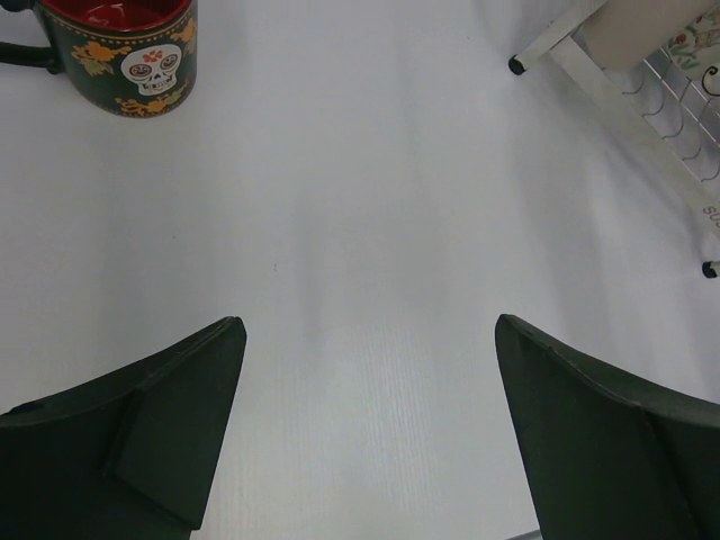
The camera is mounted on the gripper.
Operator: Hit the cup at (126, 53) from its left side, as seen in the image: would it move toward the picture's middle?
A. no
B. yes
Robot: B
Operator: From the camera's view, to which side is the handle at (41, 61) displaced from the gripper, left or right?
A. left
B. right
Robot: A
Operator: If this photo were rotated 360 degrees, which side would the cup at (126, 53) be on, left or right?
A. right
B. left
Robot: B
